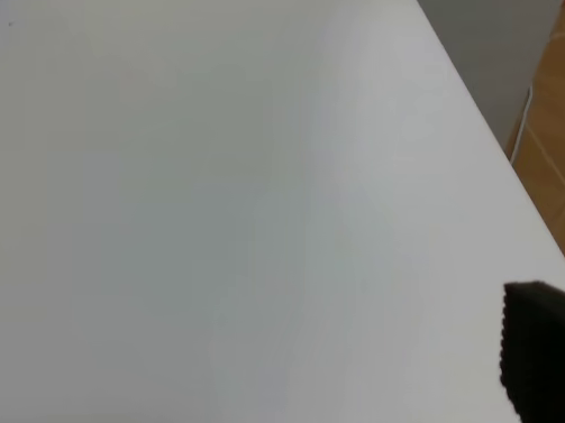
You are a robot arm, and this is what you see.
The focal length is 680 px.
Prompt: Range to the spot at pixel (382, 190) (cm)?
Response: Approx. 40.8 centimeters

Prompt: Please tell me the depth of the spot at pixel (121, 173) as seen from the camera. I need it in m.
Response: Approx. 0.407 meters

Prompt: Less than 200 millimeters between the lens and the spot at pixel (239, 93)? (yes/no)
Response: No

